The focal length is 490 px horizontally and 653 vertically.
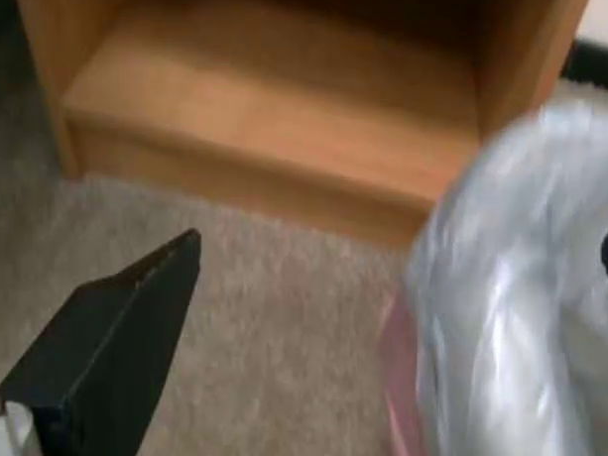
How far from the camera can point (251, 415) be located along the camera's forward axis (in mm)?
389

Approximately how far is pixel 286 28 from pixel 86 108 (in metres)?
0.207

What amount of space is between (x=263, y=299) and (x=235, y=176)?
0.091 m

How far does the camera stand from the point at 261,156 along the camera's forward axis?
0.439m

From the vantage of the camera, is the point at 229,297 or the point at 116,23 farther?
the point at 116,23

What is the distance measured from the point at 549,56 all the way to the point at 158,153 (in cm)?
33.9

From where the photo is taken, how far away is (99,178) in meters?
0.490

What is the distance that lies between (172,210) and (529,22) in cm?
33.9

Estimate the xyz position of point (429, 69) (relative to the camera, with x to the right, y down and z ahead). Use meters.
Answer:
(0.137, -0.129, 0.515)

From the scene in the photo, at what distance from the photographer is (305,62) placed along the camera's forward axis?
1.652ft

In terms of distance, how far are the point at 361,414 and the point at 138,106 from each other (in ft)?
0.931

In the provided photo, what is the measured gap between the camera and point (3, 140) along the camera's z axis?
500 millimetres

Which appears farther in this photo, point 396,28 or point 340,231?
point 396,28

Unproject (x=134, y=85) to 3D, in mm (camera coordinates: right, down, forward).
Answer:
(-154, -98, 466)

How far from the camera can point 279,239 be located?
0.471m

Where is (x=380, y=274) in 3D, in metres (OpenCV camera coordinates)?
(0.074, 0.033, 0.458)

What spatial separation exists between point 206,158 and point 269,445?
0.660ft

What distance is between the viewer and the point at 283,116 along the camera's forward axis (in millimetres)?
461

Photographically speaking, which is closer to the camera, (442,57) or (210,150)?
(210,150)

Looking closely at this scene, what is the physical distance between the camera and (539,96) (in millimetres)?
336

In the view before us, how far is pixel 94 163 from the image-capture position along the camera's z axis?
488 millimetres
